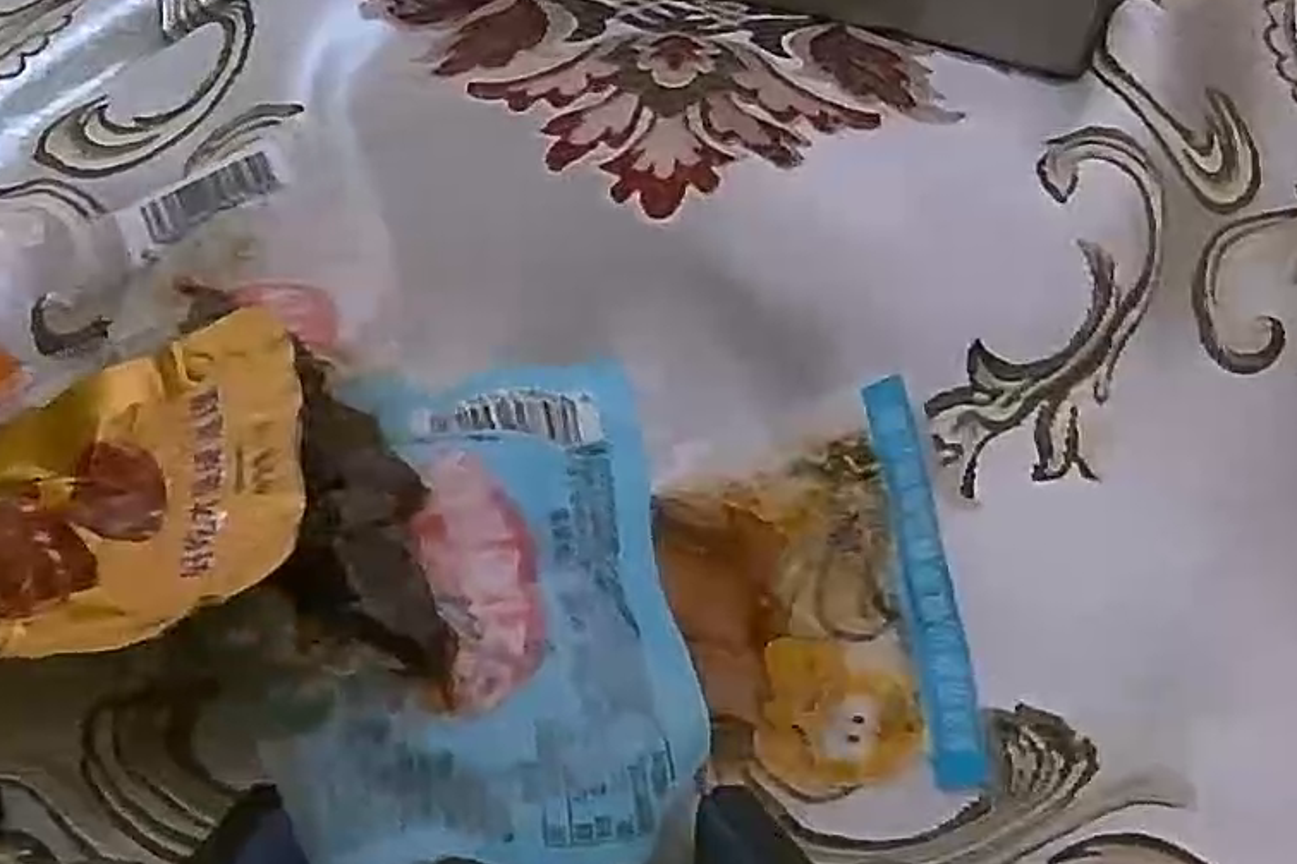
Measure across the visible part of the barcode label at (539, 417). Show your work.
Actual span ≈ 2.7 cm
Opposite edges: (427, 409), (602, 422)
Apparent span = √((602 - 427)² + (422 - 409)²) = 175 px
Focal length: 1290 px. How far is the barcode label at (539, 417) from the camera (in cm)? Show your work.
Depth = focal length × actual span / apparent span = 1290 × 2.7 / 175 = 19.9 cm
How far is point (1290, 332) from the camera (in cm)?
22.2
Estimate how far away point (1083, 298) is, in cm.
22.8
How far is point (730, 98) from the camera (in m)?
0.26
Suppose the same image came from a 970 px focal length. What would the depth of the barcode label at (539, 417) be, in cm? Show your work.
Depth = focal length × actual span / apparent span = 970 × 2.7 / 175 = 15.0 cm
